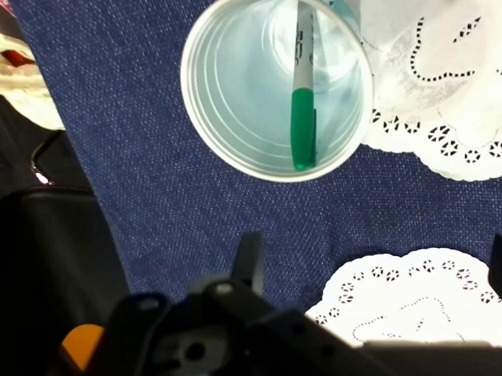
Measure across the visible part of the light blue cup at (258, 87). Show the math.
Real size ≈ 9.6 cm
Edge pixels: (181, 87), (372, 87)
Size in pixels = 372 - 181 = 191 px
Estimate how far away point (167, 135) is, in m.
0.372
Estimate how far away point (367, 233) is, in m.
0.390
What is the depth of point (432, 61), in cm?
29.5
